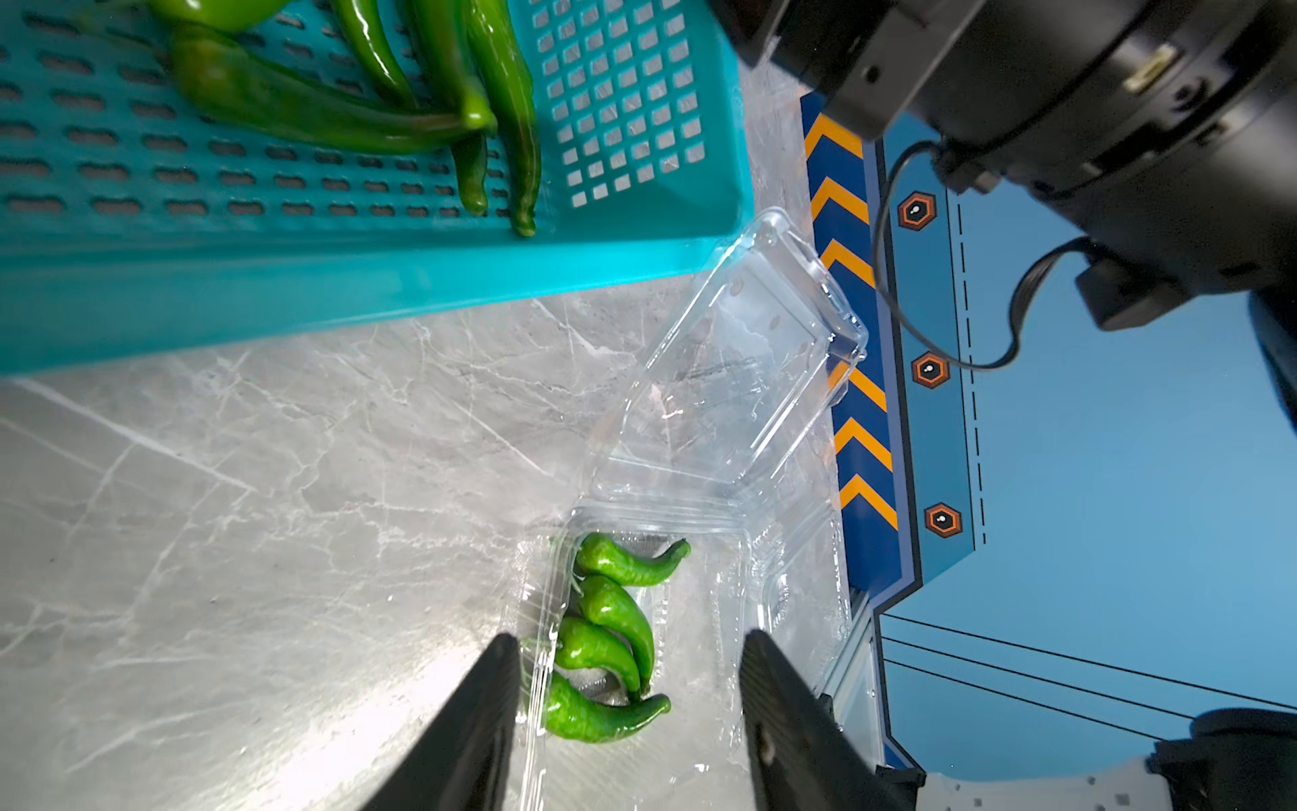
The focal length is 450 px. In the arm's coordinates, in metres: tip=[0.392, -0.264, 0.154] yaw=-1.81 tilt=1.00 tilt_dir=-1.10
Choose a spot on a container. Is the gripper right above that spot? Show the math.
Container: pixel (704, 468)
Going straight down, the gripper lands at: (378, 559)
Gap right in the picture ≈ 0.243 m
Gap up in the picture ≈ 0.027 m
Picture right, in the arm's axes = (cos(yaw), sin(yaw)) = (cos(-1.81), sin(-1.81)) = (-0.237, -0.972)
Picture up, in the arm's axes = (-sin(yaw), cos(yaw)) = (0.972, -0.237)
Move = gap right × picture right + gap up × picture up = 0.243 × (-0.237, -0.972) + 0.027 × (0.972, -0.237) = (-0.031, -0.243) m
Goal = tip + move = (0.392, -0.264) + (-0.031, -0.243) = (0.361, -0.507) m
Length of the move = √((-0.031)² + (-0.243)²) = 0.245 m
Lined up (within 0.02 m)? 0.245 ≥ 0.02, so no
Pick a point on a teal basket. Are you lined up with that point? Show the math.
Teal basket: pixel (173, 217)
Going straight down, the gripper lands at: (378, 559)
Gap right in the picture ≈ -0.068 m
Gap up in the picture ≈ 0.108 m
Picture right, in the arm's axes = (cos(yaw), sin(yaw)) = (cos(-1.81), sin(-1.81)) = (-0.237, -0.972)
Picture up, in the arm's axes = (-sin(yaw), cos(yaw)) = (0.972, -0.237)
Move = gap right × picture right + gap up × picture up = -0.068 × (-0.237, -0.972) + 0.108 × (0.972, -0.237) = (0.121, 0.041) m
Goal = tip + move = (0.392, -0.264) + (0.121, 0.041) = (0.513, -0.223) m
Length of the move = √(0.121² + 0.041²) = 0.128 m
Lined up (within 0.02 m)? 0.128 ≥ 0.02, so no
